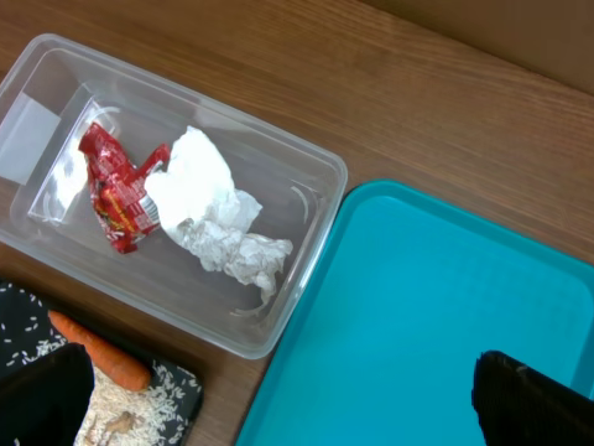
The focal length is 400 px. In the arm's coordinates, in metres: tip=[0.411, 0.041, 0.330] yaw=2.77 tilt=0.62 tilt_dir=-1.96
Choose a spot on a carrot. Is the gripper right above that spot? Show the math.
Carrot: pixel (119, 366)
Going straight down, the gripper lands at: (279, 309)
Offset right in the picture ≈ -0.159 m
Offset up in the picture ≈ -0.059 m
Picture right, in the arm's axes = (cos(yaw), sin(yaw)) = (cos(2.77), sin(2.77)) = (-0.932, 0.363)
Picture up, in the arm's axes = (-sin(yaw), cos(yaw)) = (-0.363, -0.932)
Move = offset right · picture right + offset up · picture up = -0.159 · (-0.932, 0.363) + (-0.059) · (-0.363, -0.932) = (0.170, -0.003) m
Target = tip + move = (0.411, 0.041) + (0.170, -0.003) = (0.581, 0.038) m
Length of the move = √(0.170² + (-0.003)²) = 0.170 m
Lined up (within 0.02 m)? 0.170 ≥ 0.02, so no
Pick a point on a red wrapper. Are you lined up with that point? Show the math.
Red wrapper: pixel (125, 208)
Going straight down, the gripper lands at: (279, 309)
Offset right in the picture ≈ -0.158 m
Offset up in the picture ≈ 0.098 m
Picture right, in the arm's axes = (cos(yaw), sin(yaw)) = (cos(2.77), sin(2.77)) = (-0.932, 0.363)
Picture up, in the arm's axes = (-sin(yaw), cos(yaw)) = (-0.363, -0.932)
Move = offset right · picture right + offset up · picture up = -0.158 · (-0.932, 0.363) + 0.098 · (-0.363, -0.932) = (0.112, -0.149) m
Target = tip + move = (0.411, 0.041) + (0.112, -0.149) = (0.523, -0.108) m
Length of the move = √(0.112² + (-0.149)²) = 0.186 m
Lined up (within 0.02 m)? 0.186 ≥ 0.02, so no
